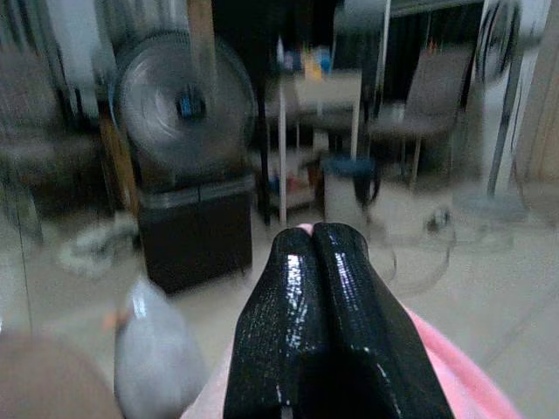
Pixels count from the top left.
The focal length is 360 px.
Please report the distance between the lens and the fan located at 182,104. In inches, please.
Approximately 42.2 in.
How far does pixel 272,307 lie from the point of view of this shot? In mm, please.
Somewhere near 63 mm.
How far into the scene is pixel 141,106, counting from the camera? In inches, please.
Pixel 141,106 sits about 41.1 in away.
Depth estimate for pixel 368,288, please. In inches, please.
It's about 2.6 in away.
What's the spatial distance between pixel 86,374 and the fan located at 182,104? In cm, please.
Estimated: 80.7 cm.
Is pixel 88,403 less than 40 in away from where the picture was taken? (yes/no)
yes
